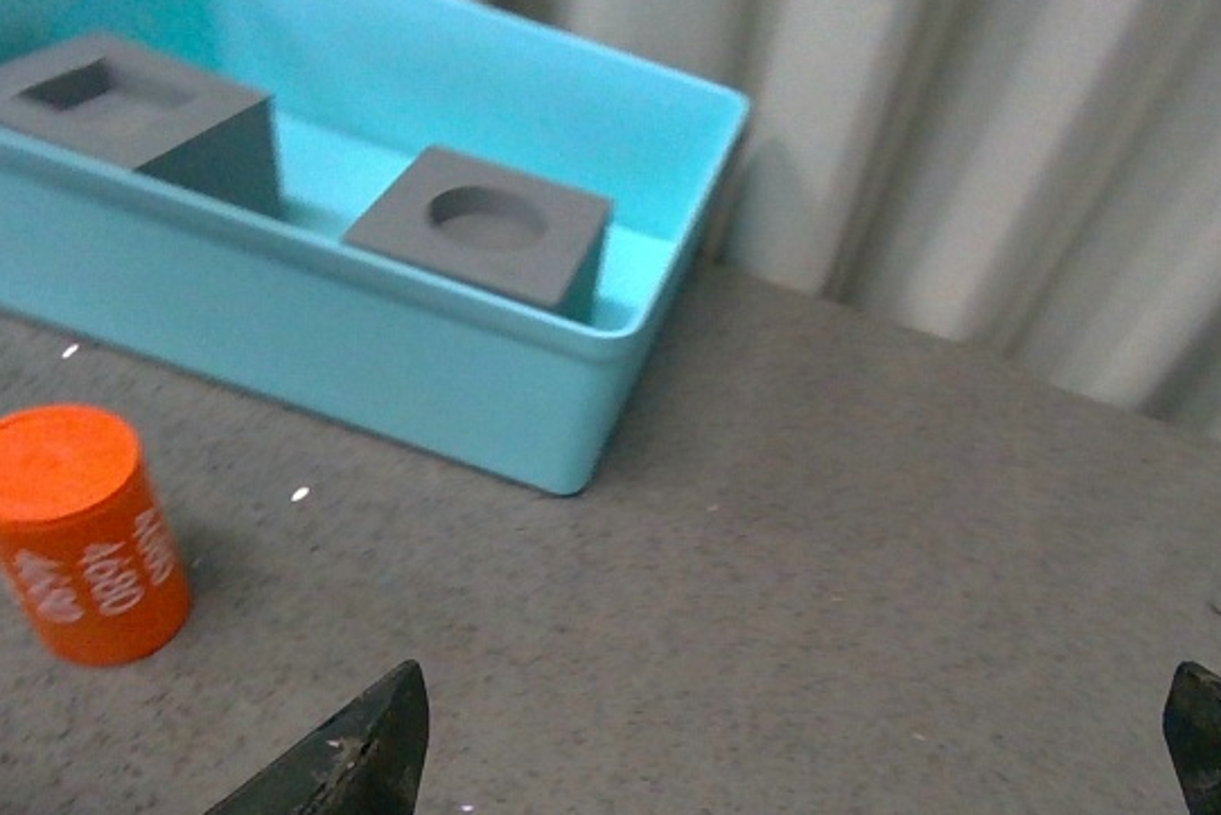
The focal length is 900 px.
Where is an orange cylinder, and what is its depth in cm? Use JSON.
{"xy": [75, 529], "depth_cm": 25.1}
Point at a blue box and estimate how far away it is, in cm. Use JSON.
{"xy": [490, 351], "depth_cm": 33.6}
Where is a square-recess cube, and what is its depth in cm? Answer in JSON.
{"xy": [100, 95], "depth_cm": 40.4}
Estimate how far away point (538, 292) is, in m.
0.357
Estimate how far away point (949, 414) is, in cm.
50.9
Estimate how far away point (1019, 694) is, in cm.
38.3
